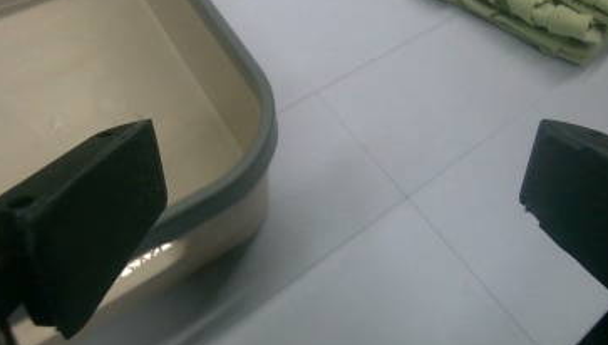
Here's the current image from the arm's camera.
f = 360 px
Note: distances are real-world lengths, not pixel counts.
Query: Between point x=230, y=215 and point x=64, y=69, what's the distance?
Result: About 18.6 centimetres, straight-line.
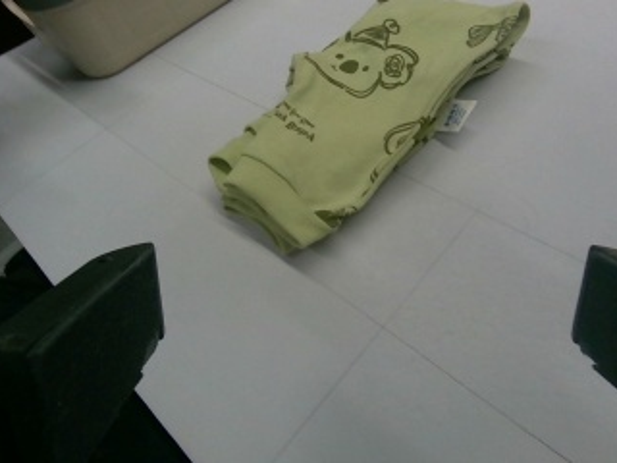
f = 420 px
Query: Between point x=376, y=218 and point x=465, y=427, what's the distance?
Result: About 12.5 centimetres, straight-line.
